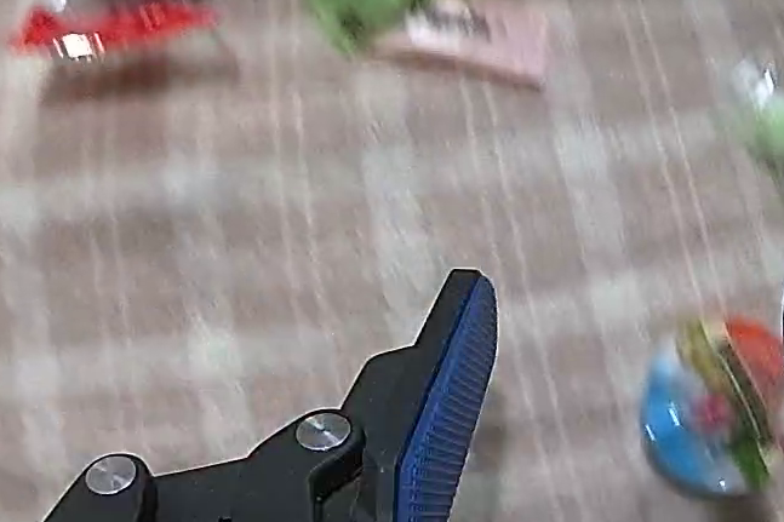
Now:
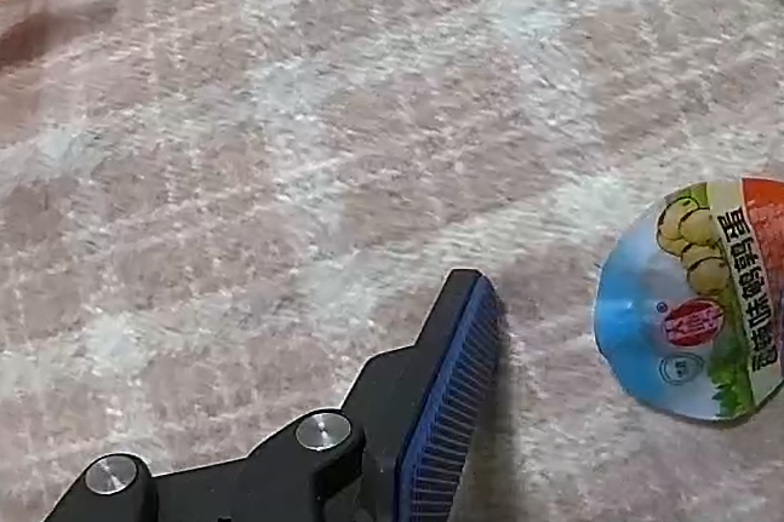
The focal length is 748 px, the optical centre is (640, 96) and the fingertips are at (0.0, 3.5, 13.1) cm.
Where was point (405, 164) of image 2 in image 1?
[480, 248]
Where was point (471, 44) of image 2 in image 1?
[539, 163]
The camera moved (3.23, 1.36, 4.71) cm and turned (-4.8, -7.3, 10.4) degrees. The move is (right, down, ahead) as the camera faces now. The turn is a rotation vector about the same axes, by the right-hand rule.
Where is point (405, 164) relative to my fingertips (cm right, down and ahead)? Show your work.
In image 1: (480, 248)
Lens distortion: small
With the camera's turn undone = (480, 248) rotated by (4.8, 7.3, -10.4) degrees = (602, 199)
Disparity in x = 602 - 405 = 197 px
Pixels from centre = 602 - 640 = -38 px
Depth = (focal length × move right - pixels from centre × move ahead) / disparity = (748 × 3.23 - (-38) × 4.71) / 197 = (2416.04 - (-178.98)) / 197 = 2595.02 / 197 = 13.2 cm
Right of the camera ≈ -4.3 cm
Down from the camera ≈ 1.2 cm
Offset = (right, down, depth) - fingertips = (-4.3, 1.2, 13.2) - (0.0, 3.5, 13.1) = (-4.3, -2.3, 0.1) cm
Would closing now pinch that exact spot? no
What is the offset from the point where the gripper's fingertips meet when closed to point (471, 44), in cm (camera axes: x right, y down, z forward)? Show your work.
In image 1: (539, 163)
Lens distortion: small
With the camera's turn undone = (539, 163) rotated by (4.8, 7.3, -10.4) degrees = (643, 108)
Disparity in x = 643 - 471 = 172 px
Pixels from centre = 643 - 640 = 3 px
Depth = (focal length × move right - pixels from centre × move ahead) / disparity = (748 × 3.23 - 3 × 4.71) / 172 = (2416.04 - 14.13) / 172 = 2401.91 / 172 = 14.0 cm
Right of the camera = (x - centre x) × depth / focal length = (471 - 640) × 14.0 / 748 = -3.2 cm
Down from the camera = (y - centre y) × depth / focal length = (44 - 96) × 14.0 / 748 = -1.0 cm
Offset = (right, down, depth) - fingertips = (-3.2, -1.0, 14.0) - (0.0, 3.5, 13.1) = (-3.2, -4.5, 0.9) cm
Would closing now pinch that exact spot? no
